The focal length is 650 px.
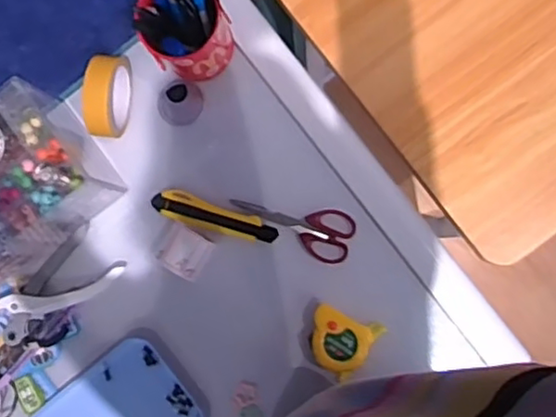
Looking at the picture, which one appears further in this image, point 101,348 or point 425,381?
point 101,348

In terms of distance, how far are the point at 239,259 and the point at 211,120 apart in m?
0.178

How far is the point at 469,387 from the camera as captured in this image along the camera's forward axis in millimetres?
297

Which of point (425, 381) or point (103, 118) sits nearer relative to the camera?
point (425, 381)

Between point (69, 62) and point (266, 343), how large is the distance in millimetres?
402

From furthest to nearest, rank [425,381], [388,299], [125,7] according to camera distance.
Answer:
[388,299] → [125,7] → [425,381]

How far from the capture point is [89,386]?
0.791 metres

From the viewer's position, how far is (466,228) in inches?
30.85

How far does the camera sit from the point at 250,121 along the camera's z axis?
812mm

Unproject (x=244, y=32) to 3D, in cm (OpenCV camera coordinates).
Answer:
(-4.2, -21.9, 81.2)

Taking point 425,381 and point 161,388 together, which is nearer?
point 425,381

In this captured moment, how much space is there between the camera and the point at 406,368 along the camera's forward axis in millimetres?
754

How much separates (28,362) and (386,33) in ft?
1.960

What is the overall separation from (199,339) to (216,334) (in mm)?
22

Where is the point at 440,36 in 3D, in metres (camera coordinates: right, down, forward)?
(0.192, -0.204, 0.787)

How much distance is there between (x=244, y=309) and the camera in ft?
2.607

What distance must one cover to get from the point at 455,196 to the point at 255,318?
0.278m

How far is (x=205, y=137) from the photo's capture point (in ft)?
2.675

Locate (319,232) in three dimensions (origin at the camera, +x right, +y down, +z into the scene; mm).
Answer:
(49, 29, 792)

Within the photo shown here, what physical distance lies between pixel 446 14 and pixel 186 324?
0.484 metres

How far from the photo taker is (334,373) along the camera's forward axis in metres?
0.780

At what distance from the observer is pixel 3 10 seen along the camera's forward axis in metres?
0.586

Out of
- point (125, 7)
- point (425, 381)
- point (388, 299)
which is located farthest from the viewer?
point (388, 299)
